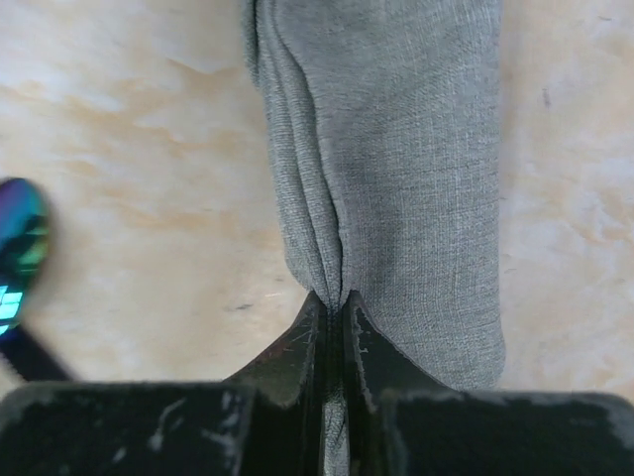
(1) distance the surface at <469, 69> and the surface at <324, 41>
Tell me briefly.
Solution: Close to 2.0 inches.
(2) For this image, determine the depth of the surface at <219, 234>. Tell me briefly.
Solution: Depth: 7.0 inches.
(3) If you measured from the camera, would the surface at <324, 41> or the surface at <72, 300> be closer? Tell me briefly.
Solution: The nearer one is the surface at <324, 41>.
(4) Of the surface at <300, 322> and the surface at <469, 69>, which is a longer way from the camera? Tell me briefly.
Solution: The surface at <469, 69> sits farther back.
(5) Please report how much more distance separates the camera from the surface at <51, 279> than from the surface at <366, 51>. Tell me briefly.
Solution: My estimate is 1.7 inches.
